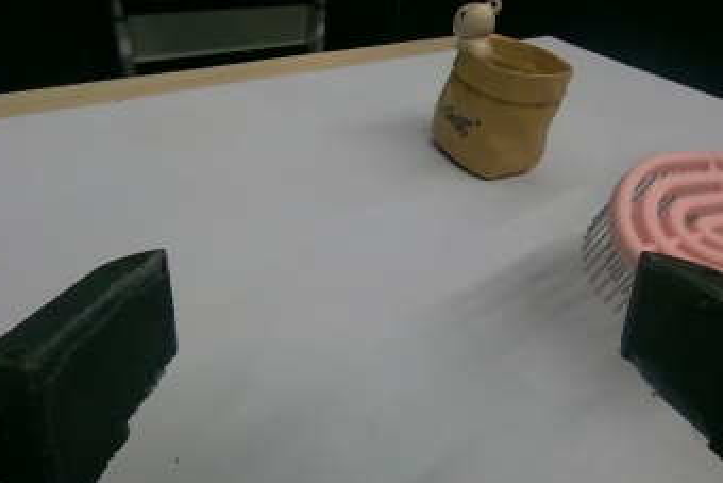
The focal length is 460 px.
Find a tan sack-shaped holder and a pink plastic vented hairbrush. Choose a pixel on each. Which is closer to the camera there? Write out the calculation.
Tan sack-shaped holder: pixel (505, 90), depth ≈ 28.9 cm
Pink plastic vented hairbrush: pixel (702, 209), depth ≈ 18.4 cm
Depths: 18.4 < 28.9
Closer: pink plastic vented hairbrush
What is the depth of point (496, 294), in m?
0.242
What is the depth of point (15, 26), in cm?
115.6
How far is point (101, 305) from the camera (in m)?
0.065
